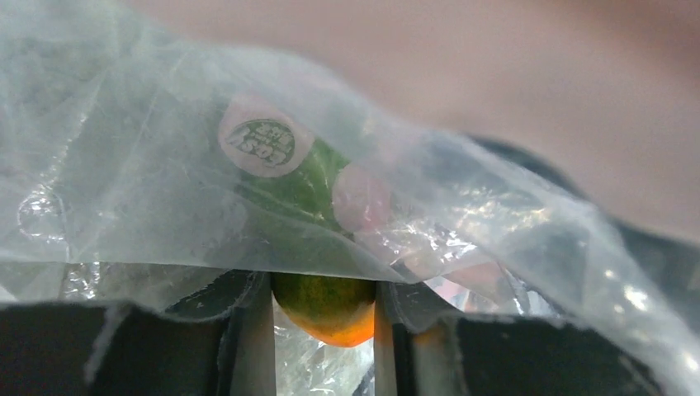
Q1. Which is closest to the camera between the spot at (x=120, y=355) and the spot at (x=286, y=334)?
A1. the spot at (x=120, y=355)

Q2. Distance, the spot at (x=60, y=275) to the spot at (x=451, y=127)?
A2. roughly 0.177 meters

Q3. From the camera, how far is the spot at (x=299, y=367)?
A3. roughly 0.188 meters

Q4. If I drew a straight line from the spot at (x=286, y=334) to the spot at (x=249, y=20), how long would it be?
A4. roughly 0.149 meters

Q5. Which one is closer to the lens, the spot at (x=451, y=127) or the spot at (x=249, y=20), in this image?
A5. the spot at (x=249, y=20)

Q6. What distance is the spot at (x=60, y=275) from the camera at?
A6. roughly 0.106 meters

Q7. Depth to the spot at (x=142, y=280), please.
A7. roughly 0.124 meters

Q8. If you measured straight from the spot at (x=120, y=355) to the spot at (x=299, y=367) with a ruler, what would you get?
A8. roughly 0.157 meters

